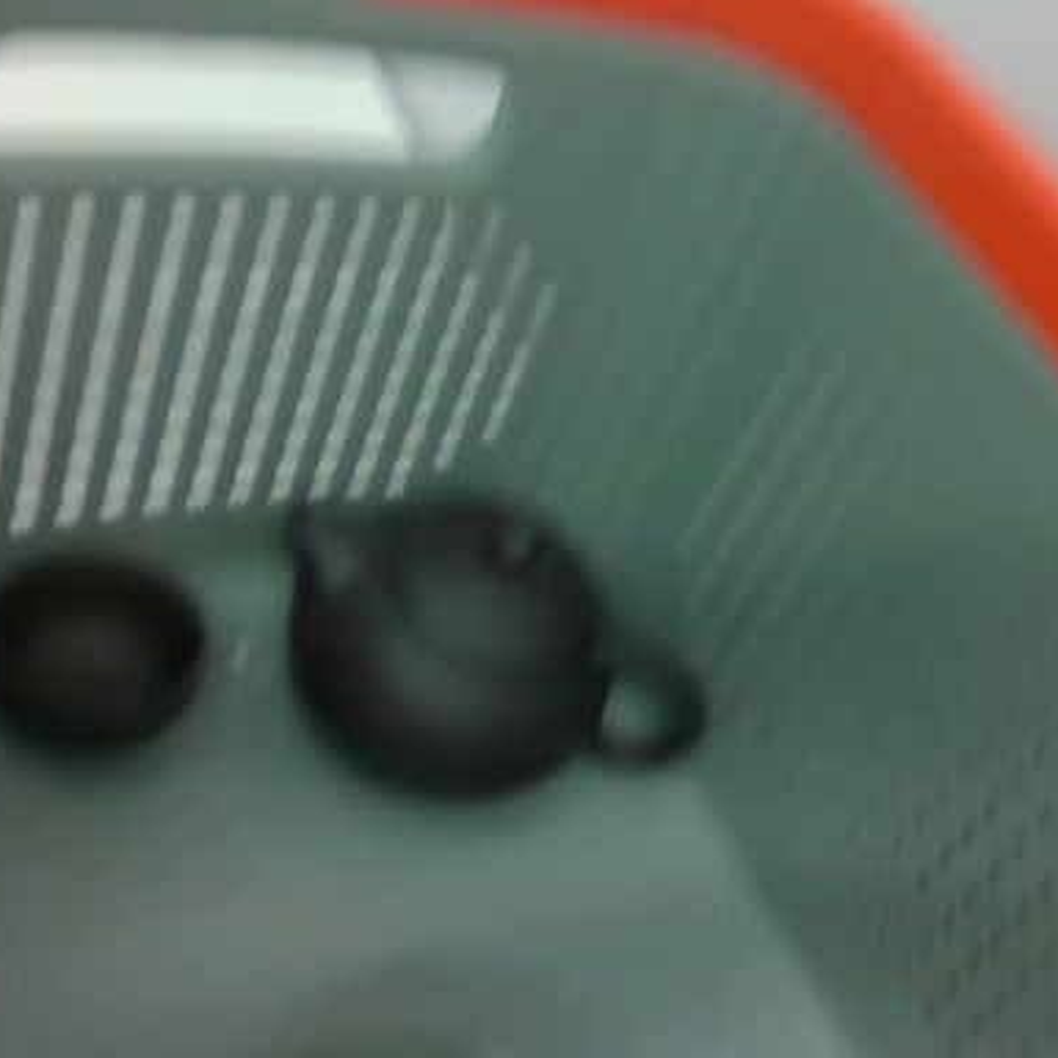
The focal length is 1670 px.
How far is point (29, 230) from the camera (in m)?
0.33
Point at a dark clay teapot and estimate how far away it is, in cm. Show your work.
Pixel: (457, 650)
Edges: (487, 504), (503, 791)
Span in the image = sqrt((503 - 487)^2 + (791 - 504)^2) = 287 px
Physical span: about 7.4 cm
Distance = focal length * physical span / span in the image = 1670 * 7.4 / 287 = 43.1 cm
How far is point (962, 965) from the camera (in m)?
0.38
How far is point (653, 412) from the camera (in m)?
0.44
